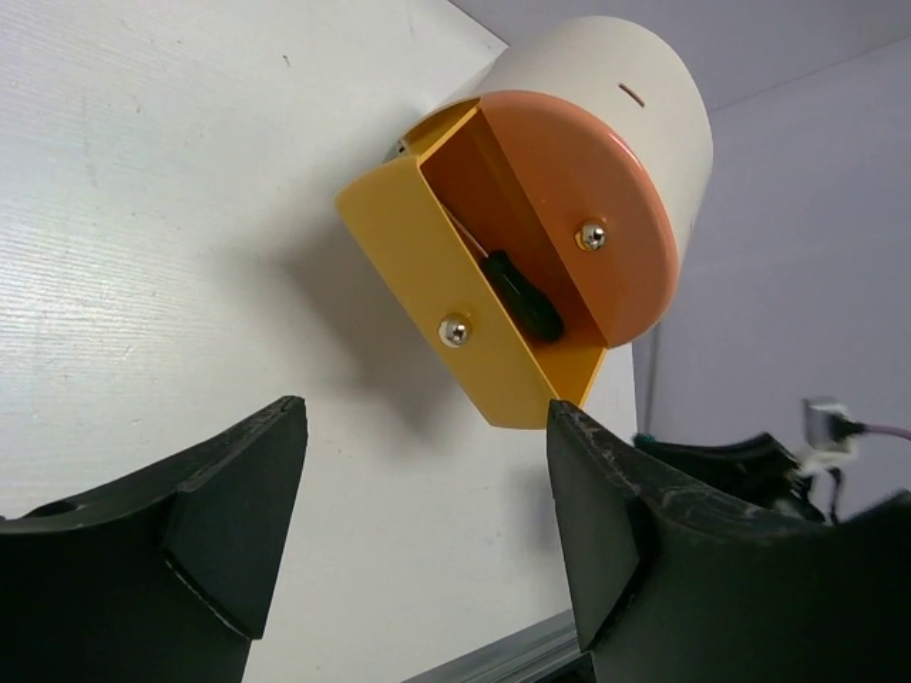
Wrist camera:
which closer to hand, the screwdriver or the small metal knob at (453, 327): small metal knob
